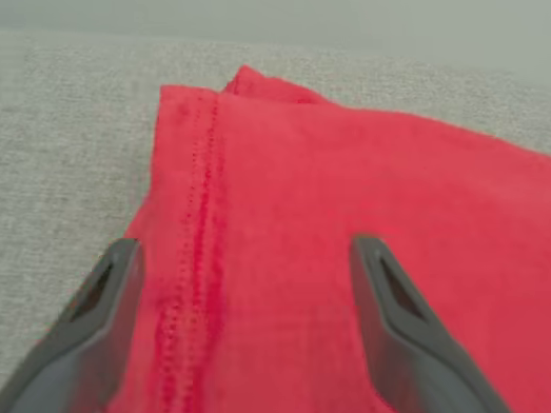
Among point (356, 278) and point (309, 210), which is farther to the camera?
point (309, 210)

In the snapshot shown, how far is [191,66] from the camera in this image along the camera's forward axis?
0.23 metres

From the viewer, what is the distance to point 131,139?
0.622 ft

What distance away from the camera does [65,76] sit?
0.21m

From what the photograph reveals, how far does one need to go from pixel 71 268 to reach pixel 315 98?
0.10 metres

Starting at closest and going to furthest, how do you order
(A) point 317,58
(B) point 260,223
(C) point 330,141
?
1. (B) point 260,223
2. (C) point 330,141
3. (A) point 317,58

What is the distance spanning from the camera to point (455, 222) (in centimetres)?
14.4

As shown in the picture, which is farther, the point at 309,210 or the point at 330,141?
the point at 330,141

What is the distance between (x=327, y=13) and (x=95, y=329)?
50.7 centimetres

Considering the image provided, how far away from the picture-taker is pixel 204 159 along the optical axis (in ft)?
0.45

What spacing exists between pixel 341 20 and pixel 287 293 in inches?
18.65

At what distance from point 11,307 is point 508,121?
0.23m

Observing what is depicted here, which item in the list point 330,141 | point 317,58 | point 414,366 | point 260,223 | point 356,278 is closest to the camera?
point 414,366

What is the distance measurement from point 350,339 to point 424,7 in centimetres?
49.2

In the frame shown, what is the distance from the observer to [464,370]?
0.253ft

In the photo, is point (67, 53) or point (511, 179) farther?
point (67, 53)

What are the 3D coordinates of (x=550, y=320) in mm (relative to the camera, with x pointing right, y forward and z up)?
(66, 130, -27)

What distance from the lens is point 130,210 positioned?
0.542 feet

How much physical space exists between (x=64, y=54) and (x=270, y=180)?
0.462 ft

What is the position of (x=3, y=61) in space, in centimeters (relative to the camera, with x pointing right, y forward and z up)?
(-11.8, 21.6, 6.3)

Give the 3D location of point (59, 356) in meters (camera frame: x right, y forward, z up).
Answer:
(-0.033, 0.076, -0.023)

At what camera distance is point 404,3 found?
0.53 metres

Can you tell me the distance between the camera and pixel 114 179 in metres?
0.17
